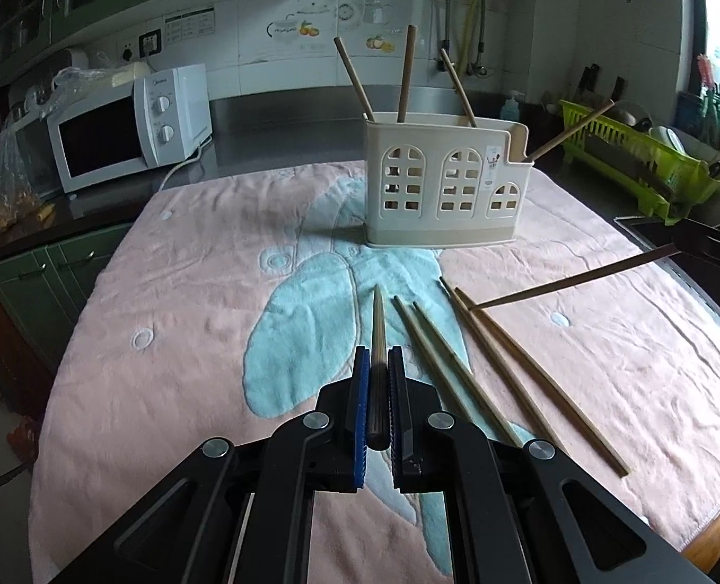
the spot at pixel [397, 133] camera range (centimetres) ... 28.3
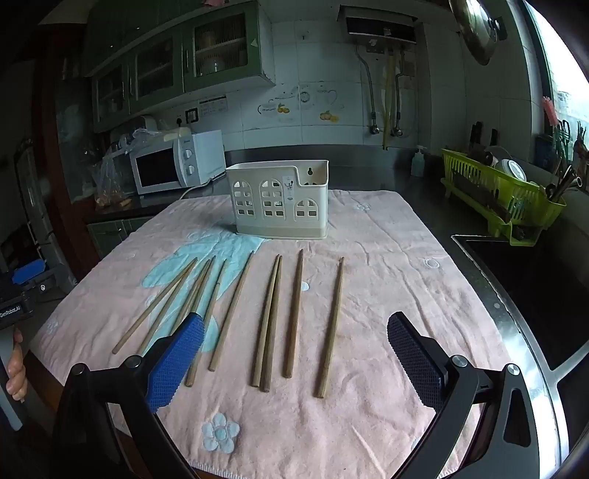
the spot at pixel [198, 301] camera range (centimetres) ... 30.4
